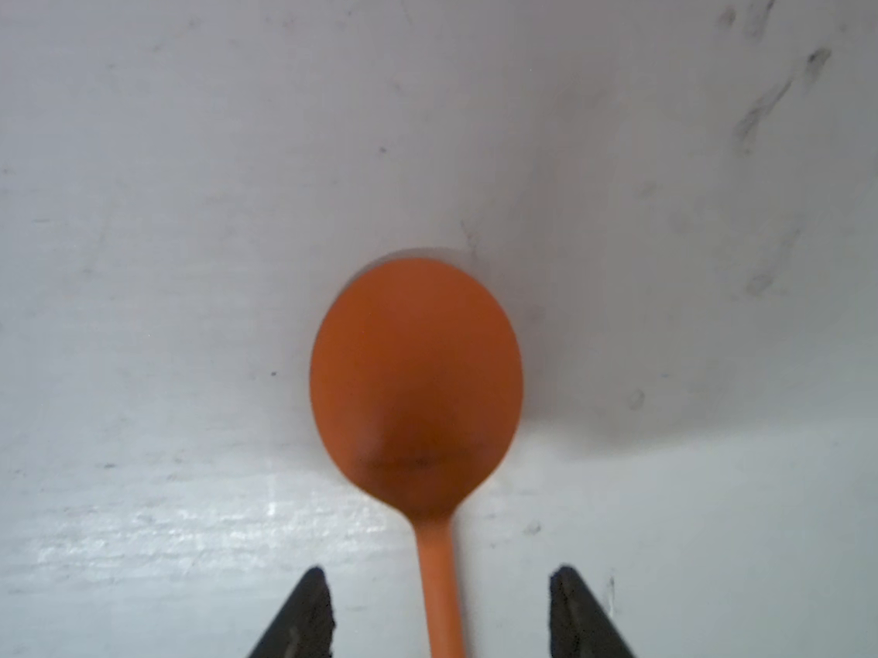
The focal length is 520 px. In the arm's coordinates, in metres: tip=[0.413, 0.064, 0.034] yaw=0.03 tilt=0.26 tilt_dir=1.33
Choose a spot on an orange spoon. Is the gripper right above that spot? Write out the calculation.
Orange spoon: at (415, 361)
Spot straight below the gripper: (427, 537)
Error right in the picture ≈ -0.002 m
Error up in the picture ≈ 0.038 m
Picture right, in the arm's axes = (cos(yaw), sin(yaw)) = (cos(0.03), sin(0.03)) = (1.000, 0.030)
Picture up, in the arm's axes = (-sin(yaw), cos(yaw)) = (-0.030, 1.000)
Move = error right × picture right + error up × picture up = -0.002 × (1.000, 0.030) + 0.038 × (-0.030, 1.000) = (-0.003, 0.038) m
Target = tip + move = (0.413, 0.064) + (-0.003, 0.038) = (0.410, 0.102) m
Length of the move = √((-0.003)² + 0.038²) = 0.038 m
Lined up (within 0.02 m)? 0.038 ≥ 0.02, so no
